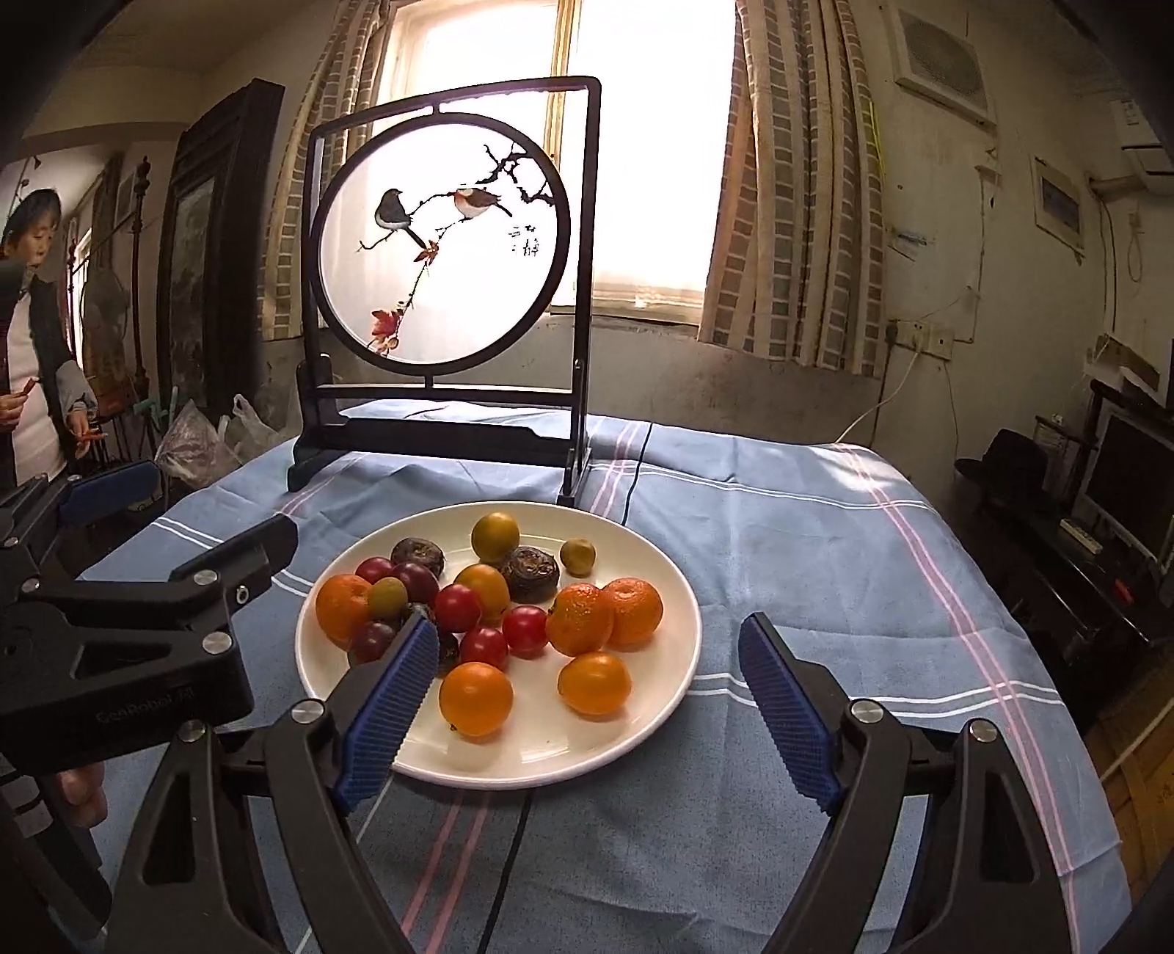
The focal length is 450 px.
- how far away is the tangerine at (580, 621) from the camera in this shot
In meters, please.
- 0.244 meters.
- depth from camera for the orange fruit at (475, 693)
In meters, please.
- 0.201 meters.
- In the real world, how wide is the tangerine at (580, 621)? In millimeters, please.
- 37 millimeters.
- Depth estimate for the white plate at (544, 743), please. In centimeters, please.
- 21.0 centimeters.
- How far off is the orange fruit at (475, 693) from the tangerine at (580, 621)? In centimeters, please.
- 7.2 centimeters.
